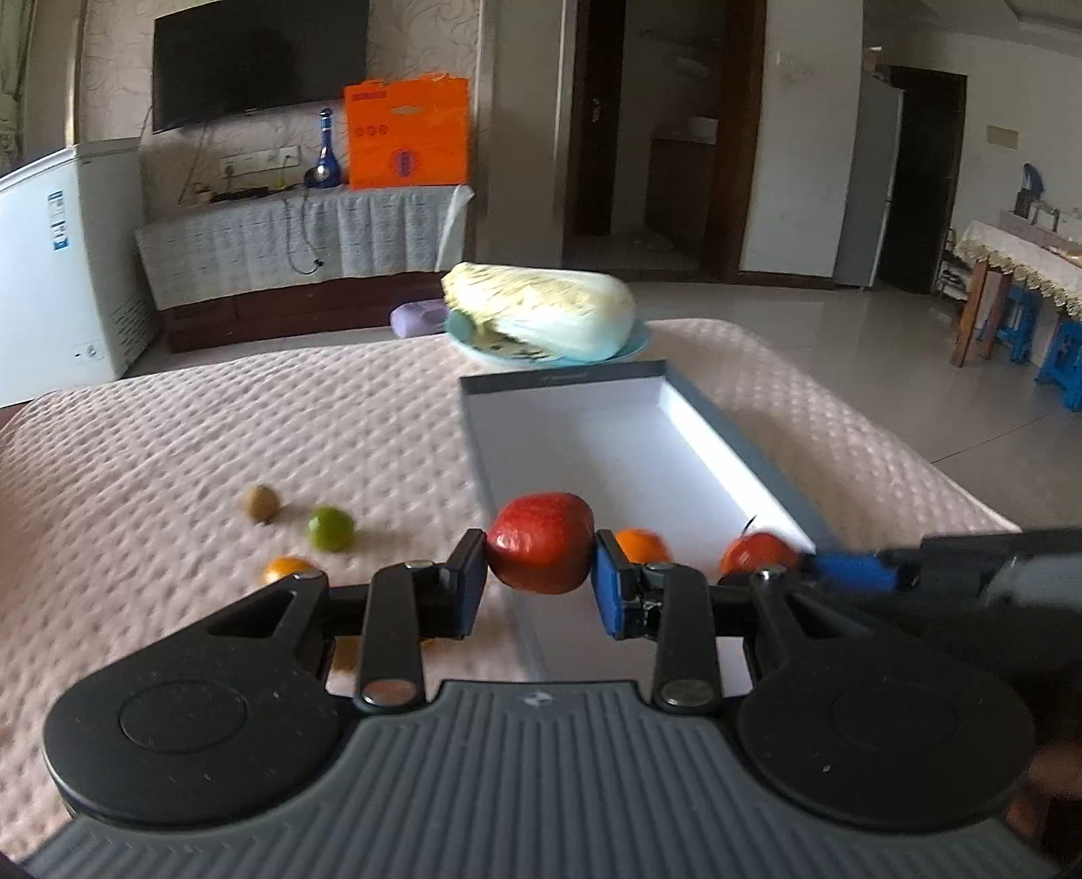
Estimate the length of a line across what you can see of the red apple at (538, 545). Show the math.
Real size ≈ 3.0 cm
Opposite edges: (533, 592), (545, 492)
Size in pixels = √((545 − 533)² + (592 − 492)²) = 101 px
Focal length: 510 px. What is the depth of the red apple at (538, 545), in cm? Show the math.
Depth = focal length × real size ÷ size in pixels = 510 × 3.0 ÷ 101 = 15.1 cm
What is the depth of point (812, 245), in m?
2.57
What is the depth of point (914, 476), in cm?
35.1
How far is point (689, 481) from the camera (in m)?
0.34
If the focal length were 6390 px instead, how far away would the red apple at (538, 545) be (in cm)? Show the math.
Depth = focal length × real size ÷ size in pixels = 6390 × 3.0 ÷ 101 = 189.8 cm
